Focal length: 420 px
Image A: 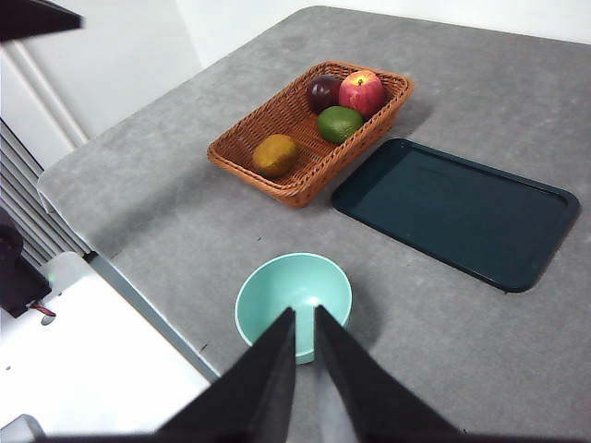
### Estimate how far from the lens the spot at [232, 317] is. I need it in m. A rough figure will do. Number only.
0.48

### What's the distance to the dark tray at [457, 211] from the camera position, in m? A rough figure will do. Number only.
0.52

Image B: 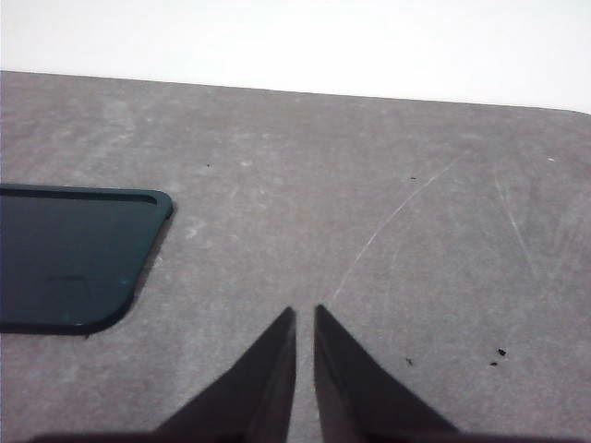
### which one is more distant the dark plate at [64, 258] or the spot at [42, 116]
spot at [42, 116]

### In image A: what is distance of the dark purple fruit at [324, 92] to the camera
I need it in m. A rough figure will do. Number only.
0.65

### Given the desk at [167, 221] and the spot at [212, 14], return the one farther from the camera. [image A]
spot at [212, 14]

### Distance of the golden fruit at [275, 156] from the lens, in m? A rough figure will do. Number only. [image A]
0.59

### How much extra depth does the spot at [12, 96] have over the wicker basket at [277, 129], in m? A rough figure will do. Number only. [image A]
0.58

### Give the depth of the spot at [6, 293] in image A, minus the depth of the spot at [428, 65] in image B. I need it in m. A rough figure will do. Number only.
-0.15

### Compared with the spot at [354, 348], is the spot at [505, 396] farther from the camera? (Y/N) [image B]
Y

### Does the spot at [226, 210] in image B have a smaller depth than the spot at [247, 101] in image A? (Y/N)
Y

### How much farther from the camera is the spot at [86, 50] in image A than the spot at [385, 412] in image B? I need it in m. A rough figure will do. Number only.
1.27

